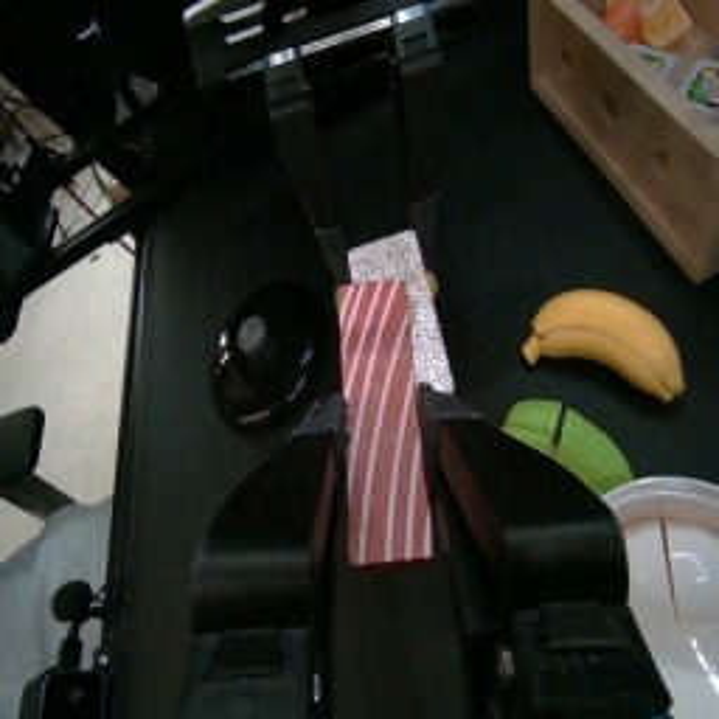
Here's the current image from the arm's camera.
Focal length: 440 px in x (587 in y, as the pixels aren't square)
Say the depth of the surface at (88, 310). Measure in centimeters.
183.4 cm
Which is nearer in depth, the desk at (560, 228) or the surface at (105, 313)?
the desk at (560, 228)
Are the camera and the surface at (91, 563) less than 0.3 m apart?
nope
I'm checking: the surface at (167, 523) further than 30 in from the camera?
nope
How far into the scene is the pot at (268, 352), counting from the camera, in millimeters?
374 mm
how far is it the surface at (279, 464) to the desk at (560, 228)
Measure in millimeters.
317 mm
